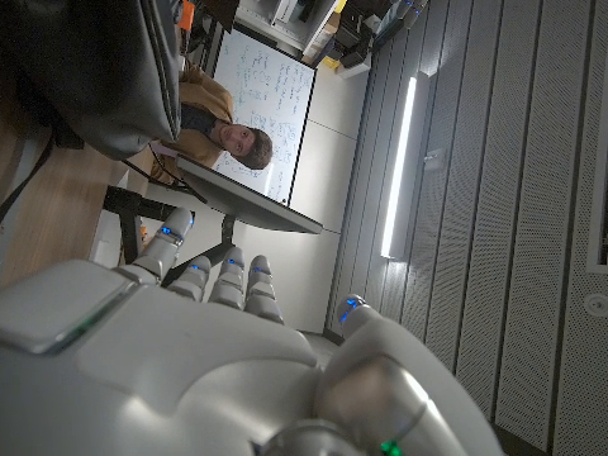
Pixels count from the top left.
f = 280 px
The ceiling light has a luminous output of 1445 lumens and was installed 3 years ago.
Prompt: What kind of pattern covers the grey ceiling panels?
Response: Tiny perforated holes.

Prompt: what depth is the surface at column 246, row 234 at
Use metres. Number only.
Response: 2.40

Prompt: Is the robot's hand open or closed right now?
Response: The hand is open, with its fingers and thumb spread apart.

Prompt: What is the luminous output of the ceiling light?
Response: 1445 lumens

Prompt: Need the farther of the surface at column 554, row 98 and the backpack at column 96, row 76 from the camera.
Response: surface at column 554, row 98

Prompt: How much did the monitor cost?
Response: Can't tell from the photo.

